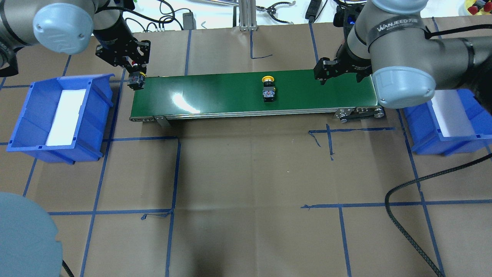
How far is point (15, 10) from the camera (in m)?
0.414
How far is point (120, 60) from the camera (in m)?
0.686
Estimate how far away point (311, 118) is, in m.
0.899
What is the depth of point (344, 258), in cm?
71.9
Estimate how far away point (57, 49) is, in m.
0.440
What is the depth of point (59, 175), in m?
0.867
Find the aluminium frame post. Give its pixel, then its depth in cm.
(247, 8), 97.1 cm
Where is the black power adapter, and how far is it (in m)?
(313, 7), 1.198 m
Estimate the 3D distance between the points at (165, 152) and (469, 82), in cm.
77.4
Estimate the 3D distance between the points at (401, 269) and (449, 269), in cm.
12.2
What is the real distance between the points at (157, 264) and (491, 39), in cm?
84.4
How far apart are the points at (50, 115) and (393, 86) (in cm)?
102.1
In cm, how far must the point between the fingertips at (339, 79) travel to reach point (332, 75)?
7.9
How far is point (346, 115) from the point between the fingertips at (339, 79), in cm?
20.4
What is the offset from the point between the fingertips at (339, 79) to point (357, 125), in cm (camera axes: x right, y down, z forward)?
12.1, 10.8, 18.4
